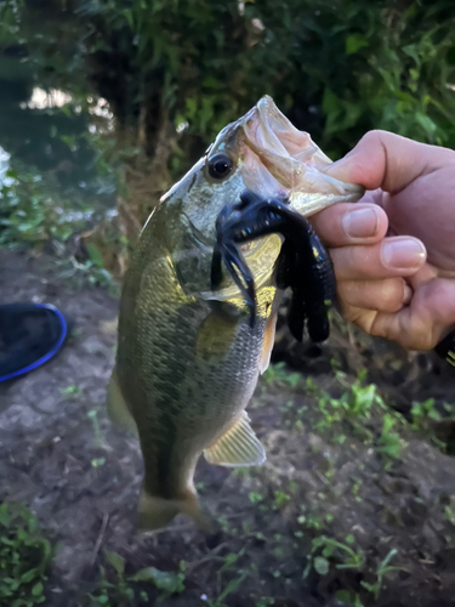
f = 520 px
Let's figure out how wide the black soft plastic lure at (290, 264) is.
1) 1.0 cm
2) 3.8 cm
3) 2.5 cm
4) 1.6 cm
2
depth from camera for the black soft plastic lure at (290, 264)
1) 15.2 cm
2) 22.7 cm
2
